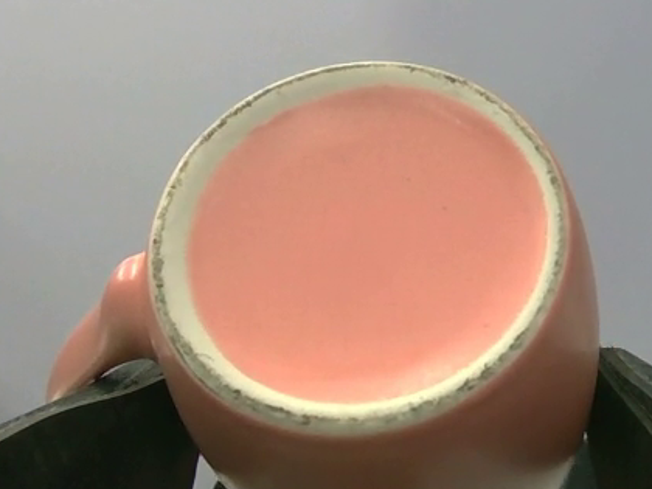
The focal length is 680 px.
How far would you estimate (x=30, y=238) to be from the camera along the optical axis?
658mm

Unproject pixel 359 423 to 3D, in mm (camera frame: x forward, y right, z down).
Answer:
(79, 4, 21)

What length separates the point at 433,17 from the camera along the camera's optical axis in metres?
0.644

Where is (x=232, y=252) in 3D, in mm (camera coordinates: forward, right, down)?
(93, -12, 1)

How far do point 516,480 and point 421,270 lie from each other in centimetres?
3.5

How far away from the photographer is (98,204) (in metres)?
0.655

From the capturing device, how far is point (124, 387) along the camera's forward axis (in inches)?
4.59

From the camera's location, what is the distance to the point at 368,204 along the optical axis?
9.4cm

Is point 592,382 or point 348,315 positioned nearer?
point 348,315

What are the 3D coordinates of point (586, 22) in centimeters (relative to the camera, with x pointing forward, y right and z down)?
(64.5, 25.6, -21.9)

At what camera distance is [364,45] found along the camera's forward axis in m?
0.645

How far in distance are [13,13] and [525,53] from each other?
18.52 inches

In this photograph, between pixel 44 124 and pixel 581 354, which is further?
pixel 44 124

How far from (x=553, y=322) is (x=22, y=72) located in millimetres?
659

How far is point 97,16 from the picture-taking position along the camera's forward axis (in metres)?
0.643

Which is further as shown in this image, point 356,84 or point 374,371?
point 356,84

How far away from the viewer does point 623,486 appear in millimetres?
113

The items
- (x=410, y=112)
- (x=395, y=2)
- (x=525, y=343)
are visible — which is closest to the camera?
(x=525, y=343)

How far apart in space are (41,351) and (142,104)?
0.821 feet

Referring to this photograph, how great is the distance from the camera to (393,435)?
0.079m

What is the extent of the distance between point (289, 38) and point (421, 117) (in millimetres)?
573

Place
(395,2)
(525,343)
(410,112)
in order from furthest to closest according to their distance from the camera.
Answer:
1. (395,2)
2. (410,112)
3. (525,343)
